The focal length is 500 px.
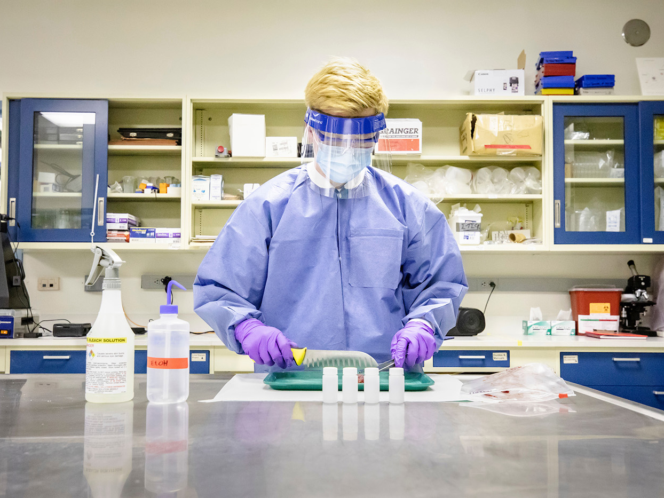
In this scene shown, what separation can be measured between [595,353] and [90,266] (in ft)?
9.92

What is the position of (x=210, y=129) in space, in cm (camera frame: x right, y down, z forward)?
(-77, -76, 317)

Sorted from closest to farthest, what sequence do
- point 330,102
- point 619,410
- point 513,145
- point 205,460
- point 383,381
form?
point 205,460
point 619,410
point 383,381
point 330,102
point 513,145

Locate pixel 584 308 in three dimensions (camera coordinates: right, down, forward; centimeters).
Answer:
(153, 36, 296)

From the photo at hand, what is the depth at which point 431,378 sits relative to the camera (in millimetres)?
1122

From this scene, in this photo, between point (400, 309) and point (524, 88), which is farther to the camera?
point (524, 88)

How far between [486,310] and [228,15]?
2.54m

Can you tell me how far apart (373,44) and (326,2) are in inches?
16.1

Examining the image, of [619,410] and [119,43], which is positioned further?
[119,43]

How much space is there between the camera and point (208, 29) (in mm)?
3268

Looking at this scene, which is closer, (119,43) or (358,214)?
(358,214)

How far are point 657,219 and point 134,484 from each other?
317 centimetres

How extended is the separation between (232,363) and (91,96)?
1.75m

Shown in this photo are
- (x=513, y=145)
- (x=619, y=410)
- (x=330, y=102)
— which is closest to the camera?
(x=619, y=410)

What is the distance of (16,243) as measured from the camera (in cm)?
287

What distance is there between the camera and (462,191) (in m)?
2.98

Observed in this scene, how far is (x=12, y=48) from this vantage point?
3252 mm

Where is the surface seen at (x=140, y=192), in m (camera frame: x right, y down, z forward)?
(-1.13, -0.33, 2.97)

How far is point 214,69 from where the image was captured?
3251mm

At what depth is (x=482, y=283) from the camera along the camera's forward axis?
10.3ft

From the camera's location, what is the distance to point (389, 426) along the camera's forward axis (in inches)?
28.4

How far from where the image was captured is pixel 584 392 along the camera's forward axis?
3.27 ft

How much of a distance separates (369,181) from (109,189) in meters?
2.11
